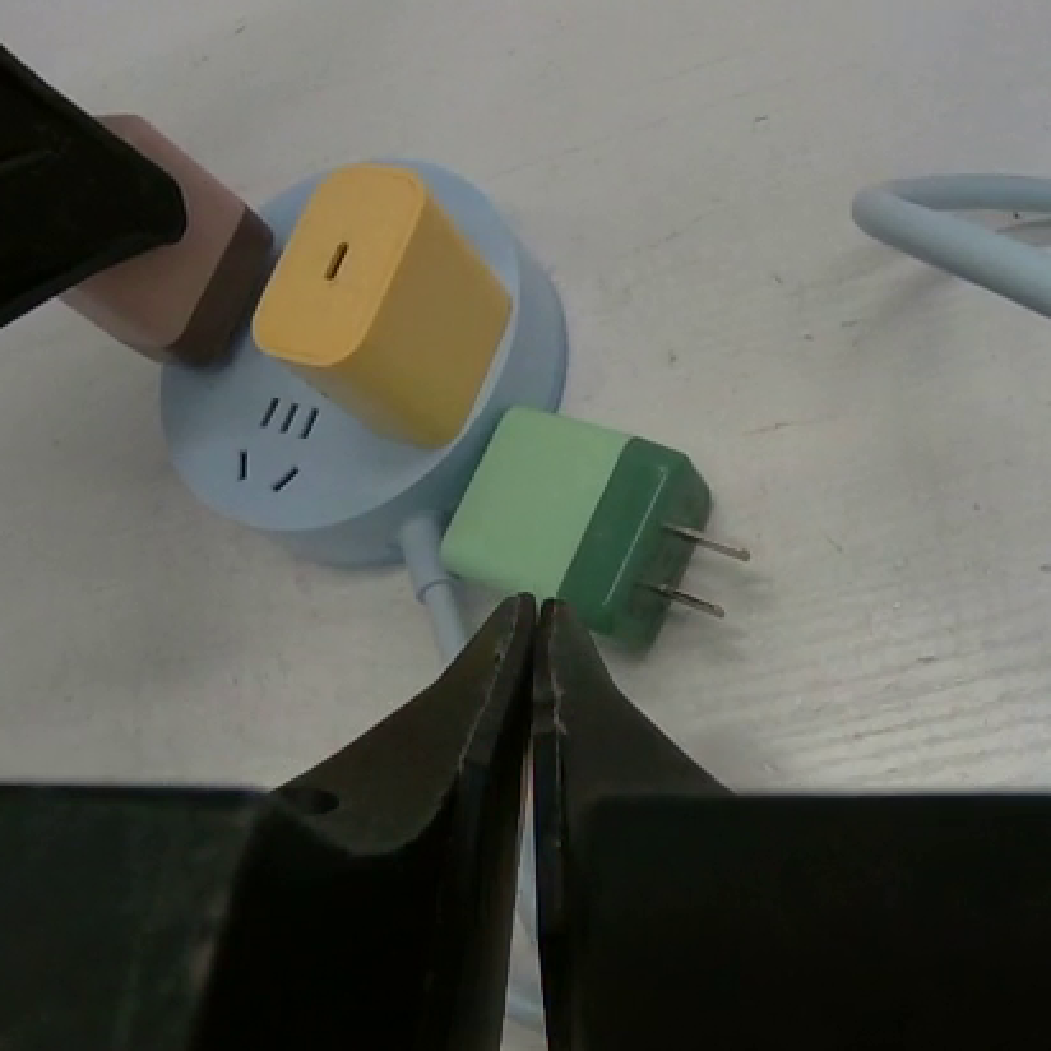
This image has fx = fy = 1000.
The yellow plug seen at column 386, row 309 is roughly 4.7 centimetres across.
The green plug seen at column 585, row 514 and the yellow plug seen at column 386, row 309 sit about 5.6 centimetres from each other.
